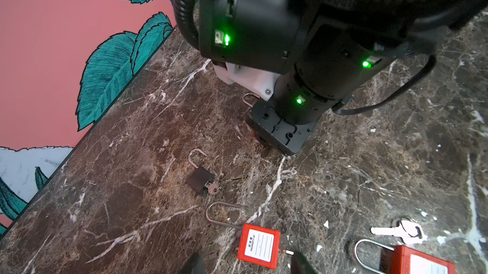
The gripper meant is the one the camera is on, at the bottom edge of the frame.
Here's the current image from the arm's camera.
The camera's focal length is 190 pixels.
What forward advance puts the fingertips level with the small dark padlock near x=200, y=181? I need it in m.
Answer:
around 0.171 metres
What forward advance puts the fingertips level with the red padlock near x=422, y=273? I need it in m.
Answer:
around 0.054 metres
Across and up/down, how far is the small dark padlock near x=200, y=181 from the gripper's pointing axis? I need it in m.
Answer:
left: 0.061 metres / down: 0.071 metres
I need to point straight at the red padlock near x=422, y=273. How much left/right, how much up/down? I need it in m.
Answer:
right: 0.177 metres / down: 0.095 metres
